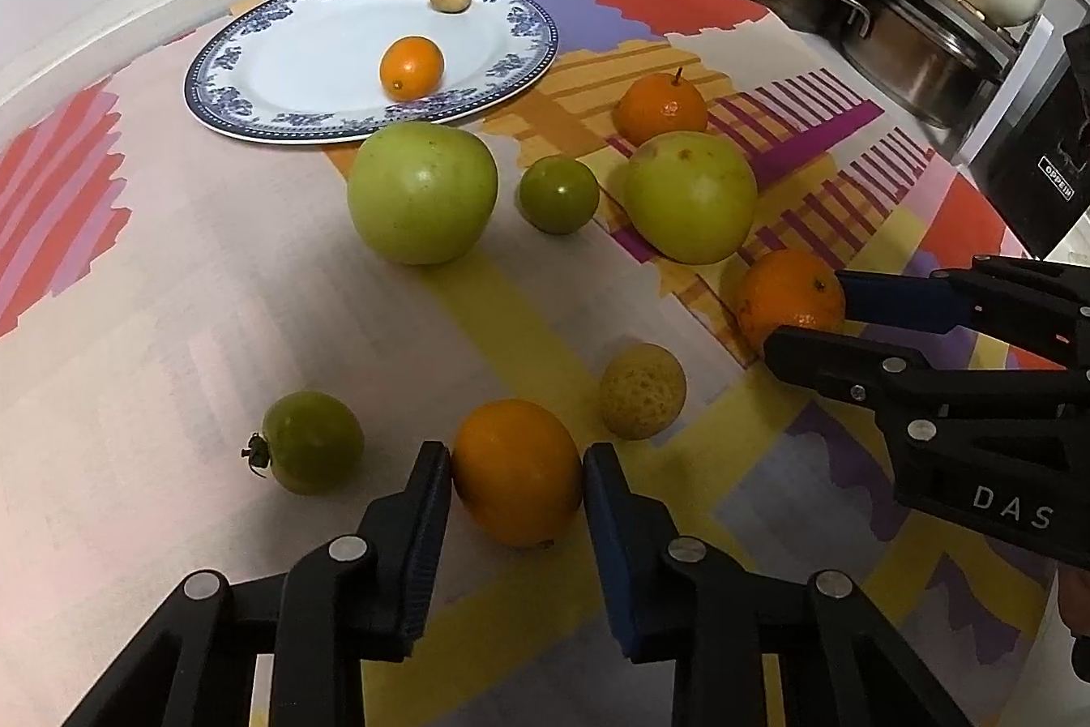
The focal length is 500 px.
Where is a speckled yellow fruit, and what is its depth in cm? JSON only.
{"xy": [642, 391], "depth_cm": 13.3}
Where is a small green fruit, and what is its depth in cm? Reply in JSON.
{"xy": [559, 194], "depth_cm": 17.1}
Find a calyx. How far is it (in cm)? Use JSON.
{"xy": [258, 452], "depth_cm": 11.4}
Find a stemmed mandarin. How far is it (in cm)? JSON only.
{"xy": [662, 109], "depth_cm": 19.8}
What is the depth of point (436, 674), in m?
0.108
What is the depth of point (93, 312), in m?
0.151
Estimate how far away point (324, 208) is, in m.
0.185
